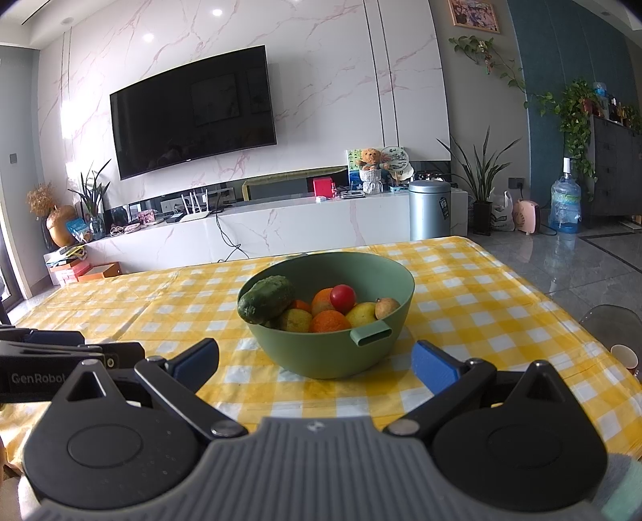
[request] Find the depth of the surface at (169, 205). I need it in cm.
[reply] About 204 cm
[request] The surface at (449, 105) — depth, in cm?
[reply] About 177 cm
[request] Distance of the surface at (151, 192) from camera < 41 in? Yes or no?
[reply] No
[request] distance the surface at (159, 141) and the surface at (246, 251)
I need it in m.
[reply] About 1.02 m
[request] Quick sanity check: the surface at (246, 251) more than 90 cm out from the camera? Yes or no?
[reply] Yes
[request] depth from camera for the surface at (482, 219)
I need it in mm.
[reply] About 1853 mm
